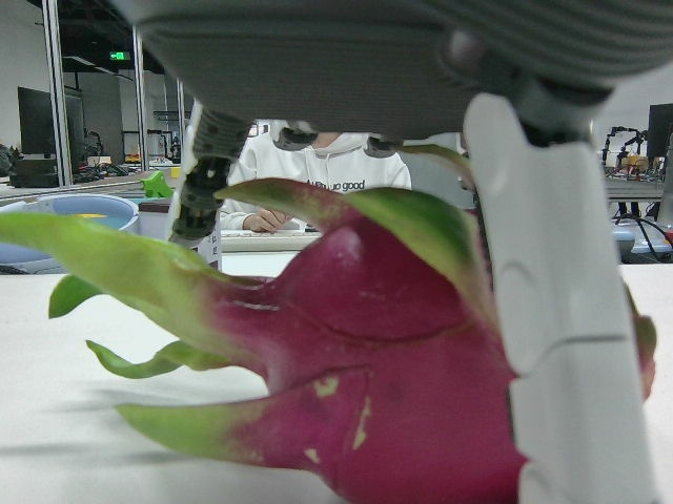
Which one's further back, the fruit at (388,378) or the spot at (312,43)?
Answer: The fruit at (388,378), I'd say.
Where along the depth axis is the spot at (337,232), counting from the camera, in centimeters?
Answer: It's 12.5 centimetres away.
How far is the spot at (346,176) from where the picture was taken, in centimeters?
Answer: The camera is 139.0 centimetres from the spot at (346,176).
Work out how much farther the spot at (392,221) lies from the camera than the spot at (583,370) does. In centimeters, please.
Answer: 3.8 centimetres behind.
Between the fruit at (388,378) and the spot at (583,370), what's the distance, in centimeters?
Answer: Around 5.1 centimetres.
